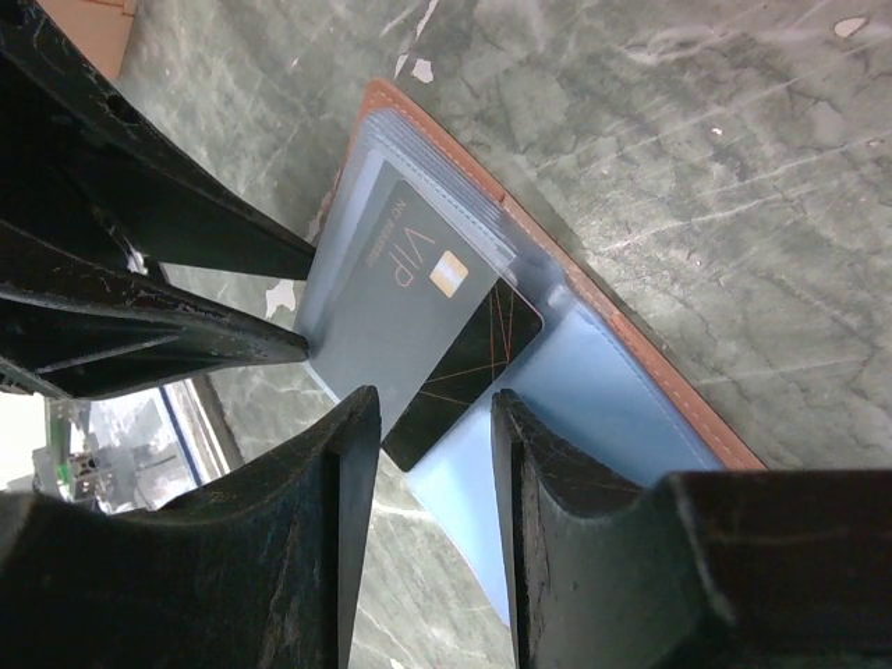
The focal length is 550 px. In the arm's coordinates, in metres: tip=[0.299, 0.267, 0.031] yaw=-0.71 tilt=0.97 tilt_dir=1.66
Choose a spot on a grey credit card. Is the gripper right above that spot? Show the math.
Grey credit card: pixel (416, 285)
Going straight down, the gripper lands at: (464, 385)
Gap right in the image ≈ -0.016 m
Gap up in the image ≈ 0.027 m
Image right, in the arm's axes = (cos(yaw), sin(yaw)) = (cos(-0.71), sin(-0.71)) = (0.758, -0.652)
Image up, in the arm's axes = (-sin(yaw), cos(yaw)) = (0.652, 0.758)
Move = gap right × image right + gap up × image up = -0.016 × (0.758, -0.652) + 0.027 × (0.652, 0.758) = (0.005, 0.031) m
New position = tip + move = (0.299, 0.267) + (0.005, 0.031) = (0.304, 0.298) m
Distance to move = √(0.005² + 0.031²) = 0.031 m
Lined up (within 0.02 m)? 0.031 ≥ 0.02, so no
